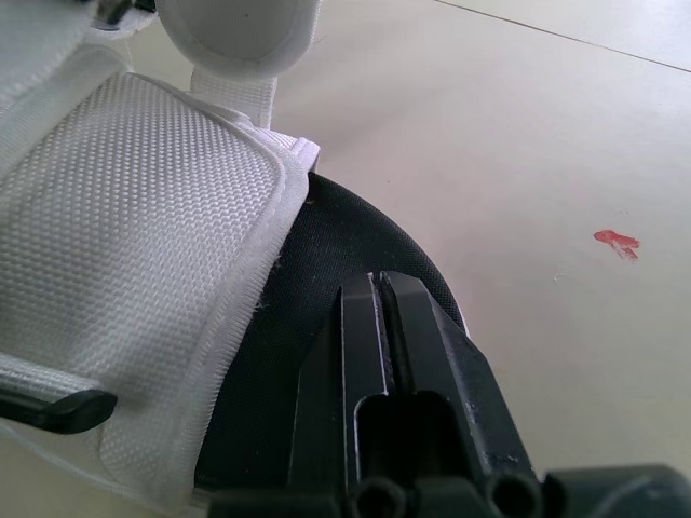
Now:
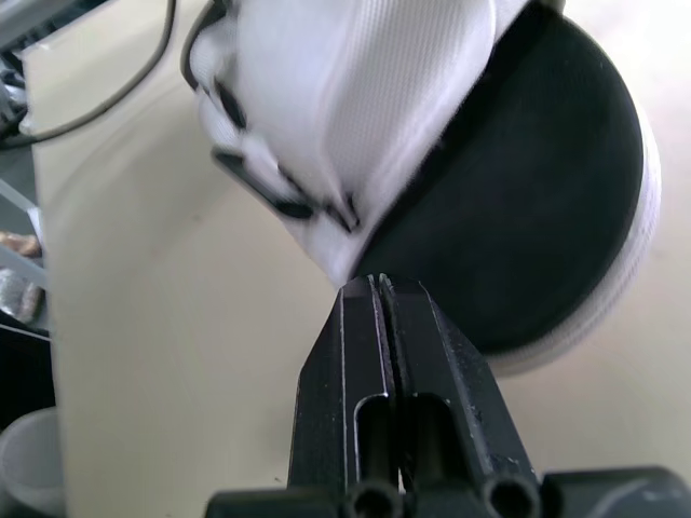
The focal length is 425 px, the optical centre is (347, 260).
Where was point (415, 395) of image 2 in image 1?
on the gripper
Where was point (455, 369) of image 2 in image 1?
on the gripper
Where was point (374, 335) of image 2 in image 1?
on the gripper
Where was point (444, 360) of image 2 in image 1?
on the gripper
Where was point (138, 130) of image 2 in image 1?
out of view
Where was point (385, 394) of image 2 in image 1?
on the gripper
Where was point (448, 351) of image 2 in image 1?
on the gripper
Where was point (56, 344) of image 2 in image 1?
out of view
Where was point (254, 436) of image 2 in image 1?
out of view
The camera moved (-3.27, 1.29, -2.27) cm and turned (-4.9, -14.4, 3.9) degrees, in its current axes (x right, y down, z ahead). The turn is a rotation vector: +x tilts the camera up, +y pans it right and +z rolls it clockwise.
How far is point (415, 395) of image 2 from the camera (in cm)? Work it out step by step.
Match in image 1: it moves with the camera, so can't triangulate
Estimated depth: about 6.0 cm
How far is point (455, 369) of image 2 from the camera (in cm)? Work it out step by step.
Match in image 1: it moves with the camera, so can't triangulate
Estimated depth: about 6.4 cm
